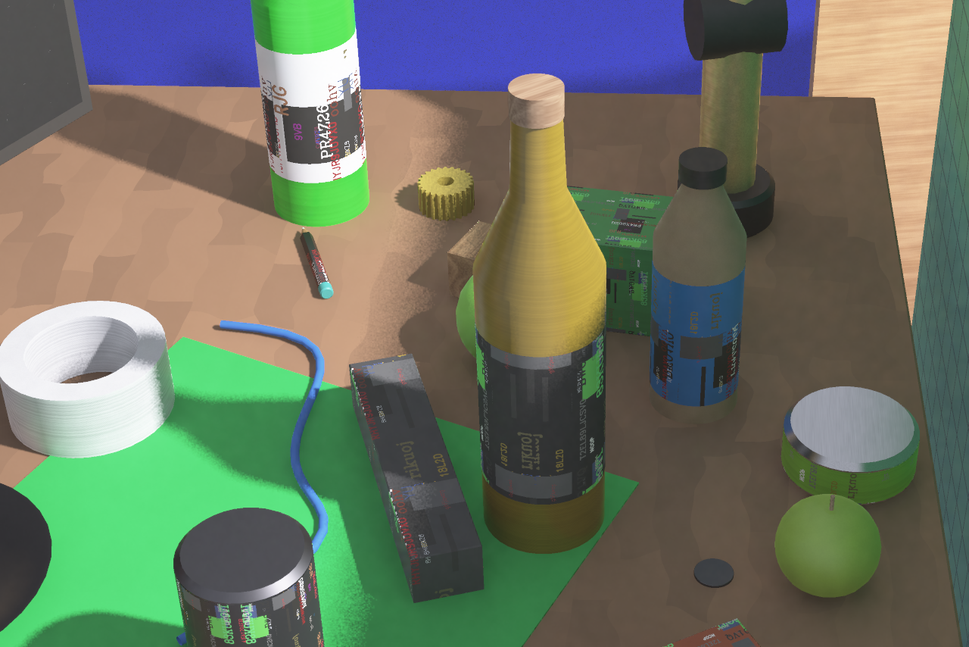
Operator: From where this photo was taken, how far away is the pencil at (x=316, y=264)?
Robot: 1.37 meters.
Operator: From where this photo was taken, how far away is the gear at (x=446, y=193)?
Robot: 1.42 meters.
Operator: From where this photo was taken, how far away is the bottle at (x=540, y=342)?
Robot: 1.03 meters.
Operator: From where this photo was taken, how far away is pixel (x=603, y=243)?
Robot: 1.26 meters.
